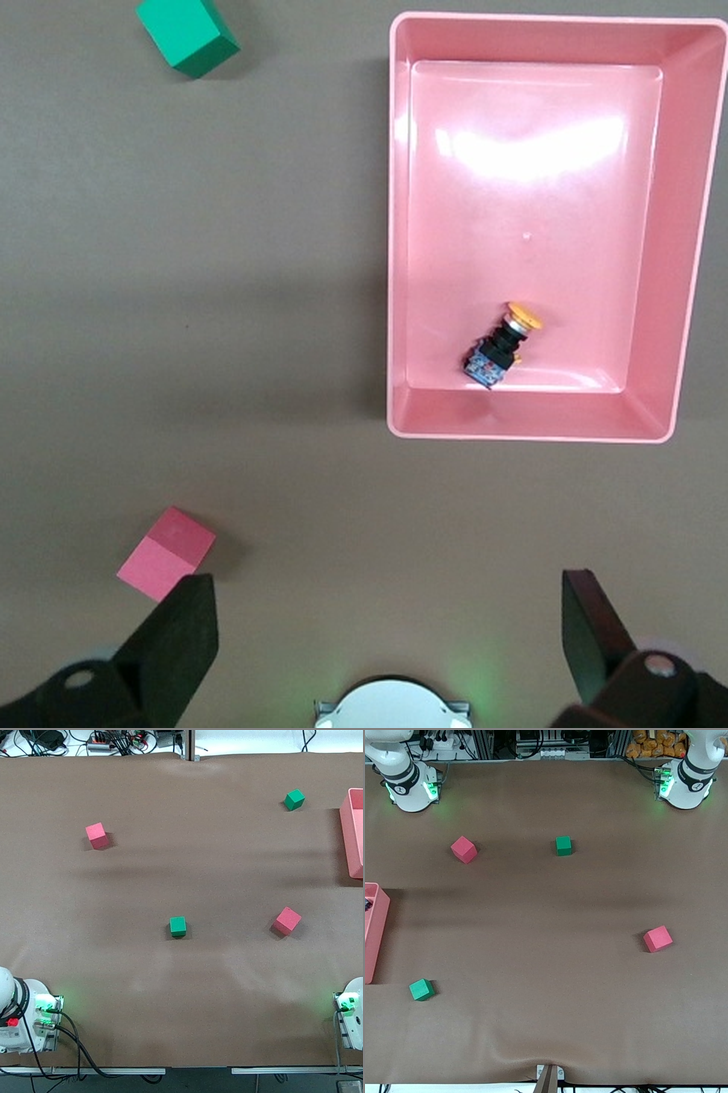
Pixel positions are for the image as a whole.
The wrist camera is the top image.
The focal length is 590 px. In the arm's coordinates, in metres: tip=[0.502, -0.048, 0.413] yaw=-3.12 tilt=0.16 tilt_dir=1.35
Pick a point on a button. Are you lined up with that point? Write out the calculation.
Button: pixel (500, 348)
Where the gripper would land: (428, 310)
Error right in the image ≈ 0.066 m
Error up in the image ≈ -0.030 m
Image right, in the arm's axes = (cos(yaw), sin(yaw)) = (cos(-3.12), sin(-3.12)) = (-1.000, -0.022)
Image up, in the arm's axes = (-sin(yaw), cos(yaw)) = (0.022, -1.000)
Move = error right · image right + error up · image up = 0.066 · (-1.000, -0.022) + (-0.030) · (0.022, -1.000) = (-0.067, 0.029) m
Goal = tip + move = (0.502, -0.048) + (-0.067, 0.029) = (0.435, -0.019) m
Length of the move = √((-0.067)² + 0.029²) = 0.073 m
Lined up (within 0.02 m)? 0.073 ≥ 0.02, so no
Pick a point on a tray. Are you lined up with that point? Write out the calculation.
Tray: pixel (547, 418)
Where the gripper would land: (428, 310)
Error right in the image ≈ 0.107 m
Error up in the image ≈ -0.089 m
Image right, in the arm's axes = (cos(yaw), sin(yaw)) = (cos(-3.12), sin(-3.12)) = (-1.000, -0.022)
Image up, in the arm's axes = (-sin(yaw), cos(yaw)) = (0.022, -1.000)
Move = error right · image right + error up · image up = 0.107 · (-1.000, -0.022) + (-0.089) · (0.022, -1.000) = (-0.109, 0.087) m
Goal = tip + move = (0.502, -0.048) + (-0.109, 0.087) = (0.393, 0.039) m
Length of the move = √((-0.109)² + 0.087²) = 0.139 m
Lined up (within 0.02 m)? 0.139 ≥ 0.02, so no
